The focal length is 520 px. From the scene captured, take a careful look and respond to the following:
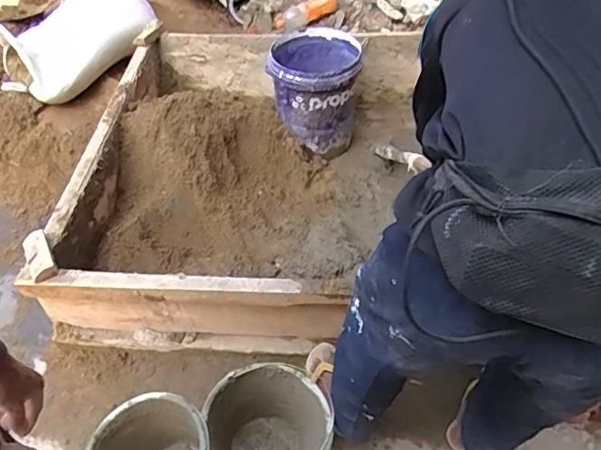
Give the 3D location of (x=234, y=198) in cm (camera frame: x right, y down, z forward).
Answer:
(-21.2, -8.5, 166.5)

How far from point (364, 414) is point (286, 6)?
184.6 centimetres

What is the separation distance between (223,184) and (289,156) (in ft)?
0.90

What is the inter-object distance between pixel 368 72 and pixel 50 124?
46.30 inches

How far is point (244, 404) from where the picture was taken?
1.20 meters

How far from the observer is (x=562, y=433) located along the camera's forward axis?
1.24m

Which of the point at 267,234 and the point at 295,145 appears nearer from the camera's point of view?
the point at 267,234

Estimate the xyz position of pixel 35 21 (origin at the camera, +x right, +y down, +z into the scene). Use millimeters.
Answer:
(-1083, -834, 2106)

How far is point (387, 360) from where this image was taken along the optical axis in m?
0.76

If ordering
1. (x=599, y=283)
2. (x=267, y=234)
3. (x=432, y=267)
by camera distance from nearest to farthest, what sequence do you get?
(x=599, y=283) < (x=432, y=267) < (x=267, y=234)

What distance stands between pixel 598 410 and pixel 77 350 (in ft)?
4.22

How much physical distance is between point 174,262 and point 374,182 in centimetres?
73.9

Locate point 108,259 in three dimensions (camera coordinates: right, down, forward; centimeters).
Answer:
(-54.4, 9.8, 144.9)

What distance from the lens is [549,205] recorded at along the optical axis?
426 millimetres

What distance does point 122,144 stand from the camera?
1645mm

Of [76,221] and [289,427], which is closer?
[289,427]

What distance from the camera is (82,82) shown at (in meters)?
1.94

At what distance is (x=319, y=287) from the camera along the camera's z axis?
3.720 ft

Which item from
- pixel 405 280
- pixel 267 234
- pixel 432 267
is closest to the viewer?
pixel 432 267

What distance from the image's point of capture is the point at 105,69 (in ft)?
6.36

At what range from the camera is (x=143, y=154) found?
1.63 m

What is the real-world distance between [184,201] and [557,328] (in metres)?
1.27
